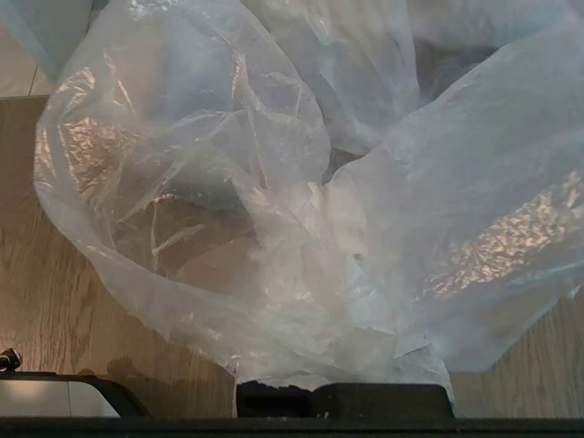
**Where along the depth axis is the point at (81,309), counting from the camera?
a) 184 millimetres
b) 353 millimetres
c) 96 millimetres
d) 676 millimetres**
d)

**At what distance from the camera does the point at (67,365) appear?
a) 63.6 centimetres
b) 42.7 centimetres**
a)

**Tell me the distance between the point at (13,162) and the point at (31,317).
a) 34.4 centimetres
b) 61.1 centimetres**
a)

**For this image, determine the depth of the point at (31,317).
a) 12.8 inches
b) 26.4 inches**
b)

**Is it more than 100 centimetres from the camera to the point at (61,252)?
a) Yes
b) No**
b)

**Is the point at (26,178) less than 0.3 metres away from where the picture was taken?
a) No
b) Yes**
a)

